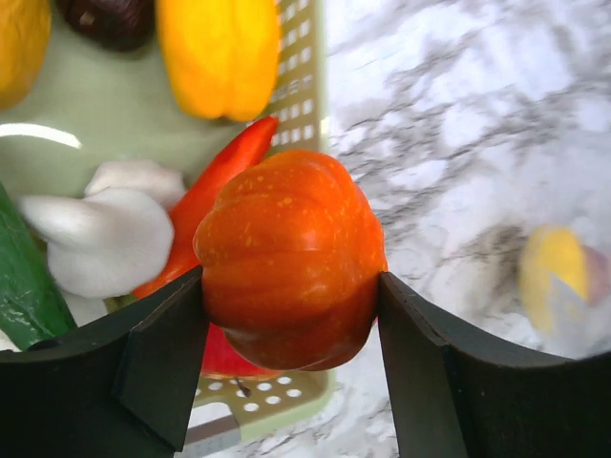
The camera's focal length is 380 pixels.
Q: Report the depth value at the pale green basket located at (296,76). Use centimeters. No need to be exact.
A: 23 centimeters
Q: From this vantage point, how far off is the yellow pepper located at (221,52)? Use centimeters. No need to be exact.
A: 20 centimeters
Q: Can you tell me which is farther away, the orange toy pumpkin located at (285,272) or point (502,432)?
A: the orange toy pumpkin located at (285,272)
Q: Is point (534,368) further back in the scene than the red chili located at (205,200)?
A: no
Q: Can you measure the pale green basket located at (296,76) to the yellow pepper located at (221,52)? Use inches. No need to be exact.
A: 2 inches
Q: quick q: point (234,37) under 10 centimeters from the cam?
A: no
